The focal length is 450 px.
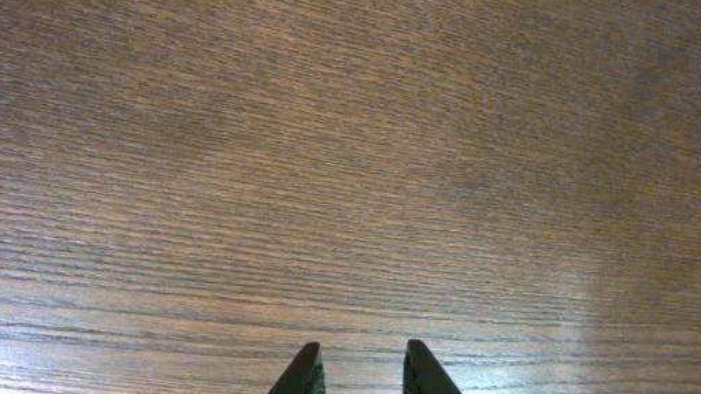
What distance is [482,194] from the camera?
15.6 cm

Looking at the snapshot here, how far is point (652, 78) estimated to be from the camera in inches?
6.32

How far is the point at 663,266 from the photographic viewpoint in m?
0.170

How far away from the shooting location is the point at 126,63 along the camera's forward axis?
0.137 m

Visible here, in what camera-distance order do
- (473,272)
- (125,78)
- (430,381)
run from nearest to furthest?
(430,381)
(125,78)
(473,272)

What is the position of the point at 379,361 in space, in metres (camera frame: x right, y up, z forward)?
(0.011, -0.059, 0.158)

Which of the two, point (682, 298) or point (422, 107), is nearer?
point (422, 107)

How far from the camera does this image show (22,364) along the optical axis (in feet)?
0.465

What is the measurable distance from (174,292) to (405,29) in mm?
114

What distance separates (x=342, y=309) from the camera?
0.154 m

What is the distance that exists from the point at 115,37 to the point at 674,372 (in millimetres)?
241

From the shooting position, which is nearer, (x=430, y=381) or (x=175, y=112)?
(x=430, y=381)

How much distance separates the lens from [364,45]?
146 millimetres

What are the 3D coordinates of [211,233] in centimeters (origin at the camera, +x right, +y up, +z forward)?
(-4.5, -1.2, 14.5)

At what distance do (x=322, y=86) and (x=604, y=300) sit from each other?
0.134 metres

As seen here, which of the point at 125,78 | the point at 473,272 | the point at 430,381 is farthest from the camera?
the point at 473,272

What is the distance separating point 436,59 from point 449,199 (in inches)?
1.87

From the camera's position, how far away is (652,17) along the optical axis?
15.8cm

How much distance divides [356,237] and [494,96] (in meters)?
0.068

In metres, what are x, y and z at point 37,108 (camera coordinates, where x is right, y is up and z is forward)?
(-0.092, 0.026, 0.135)

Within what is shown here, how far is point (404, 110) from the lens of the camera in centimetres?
14.9

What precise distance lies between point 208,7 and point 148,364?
116 millimetres
